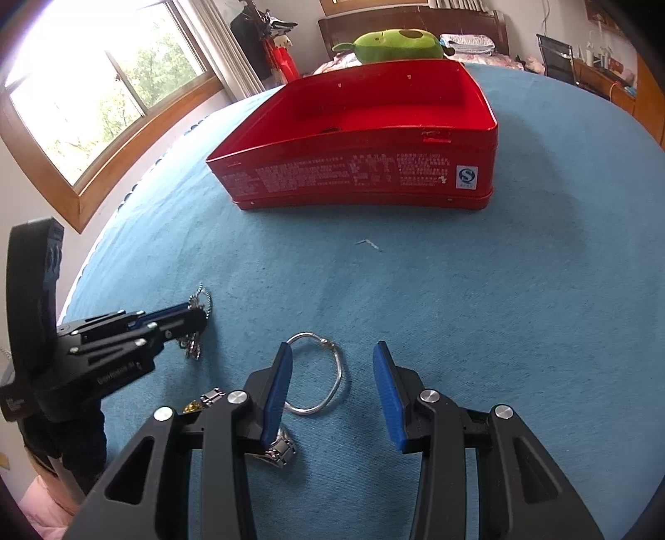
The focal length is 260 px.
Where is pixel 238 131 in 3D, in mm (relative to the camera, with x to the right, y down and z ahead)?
(-104, -169, 235)

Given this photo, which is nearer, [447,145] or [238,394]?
[238,394]

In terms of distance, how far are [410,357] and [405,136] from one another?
132mm

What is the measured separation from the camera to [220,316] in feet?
0.61

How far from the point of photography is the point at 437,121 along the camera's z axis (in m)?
0.24

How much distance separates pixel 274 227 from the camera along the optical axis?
0.718 ft

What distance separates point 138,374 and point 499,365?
0.20 metres

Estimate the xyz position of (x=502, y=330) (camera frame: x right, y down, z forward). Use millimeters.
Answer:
(97, 27, 121)

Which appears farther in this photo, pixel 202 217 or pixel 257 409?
pixel 202 217

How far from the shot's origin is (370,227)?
18.6 cm

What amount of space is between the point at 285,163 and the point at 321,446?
0.646 feet

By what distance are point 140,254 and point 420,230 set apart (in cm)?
36.3

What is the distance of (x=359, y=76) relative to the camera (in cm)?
26.9

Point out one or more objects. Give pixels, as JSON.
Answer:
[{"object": "dark chair", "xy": [555, 54]}, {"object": "wood-framed window", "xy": [89, 105]}, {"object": "green plush toy", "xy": [397, 44]}]

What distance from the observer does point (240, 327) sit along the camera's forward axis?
0.576ft

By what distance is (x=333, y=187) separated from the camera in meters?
0.19

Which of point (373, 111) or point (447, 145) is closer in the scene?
point (447, 145)

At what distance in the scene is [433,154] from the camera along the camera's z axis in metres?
0.14
